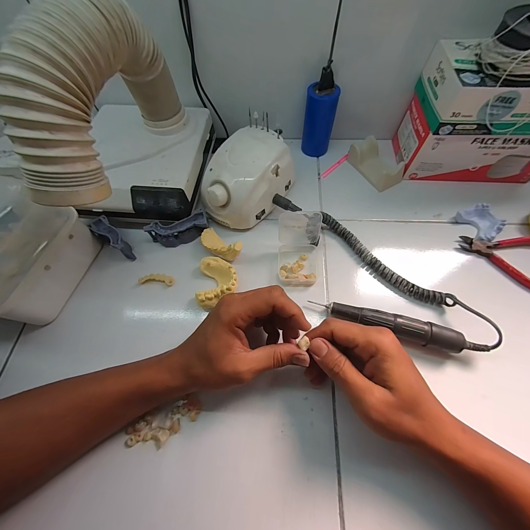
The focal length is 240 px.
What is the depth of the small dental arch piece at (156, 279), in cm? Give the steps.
Edges: (138, 279), (174, 282)
Physical span ~ 5.1 cm
Span in the image = sqrt((174 - 138)**2 + (282 - 279)**2) = 36 px
Distance from the camera = focal length * physical span / span in the image = 240 * 5.1 / 36 = 34.0 cm
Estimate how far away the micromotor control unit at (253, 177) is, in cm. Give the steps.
Edges: (281, 136), (212, 218)
Physical span ~ 16.3 cm
Span in the image = sqrt((281 - 212)**2 + (218 - 136)**2) = 107 px
Distance from the camera = focal length * physical span / span in the image = 240 * 16.3 / 107 = 36.6 cm
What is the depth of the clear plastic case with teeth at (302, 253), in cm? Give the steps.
Edges: (300, 211), (298, 286)
Physical span ~ 10.6 cm
Span in the image = sqrt((300 - 298)**2 + (286 - 211)**2) = 75 px
Distance from the camera = focal length * physical span / span in the image = 240 * 10.6 / 75 = 33.9 cm
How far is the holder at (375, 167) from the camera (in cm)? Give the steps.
Edges: (354, 143), (397, 184)
Physical span ~ 10.1 cm
Span in the image = sqrt((397 - 354)**2 + (184 - 143)**2) = 59 px
Distance from the camera = focal length * physical span / span in the image = 240 * 10.1 / 59 = 41.1 cm
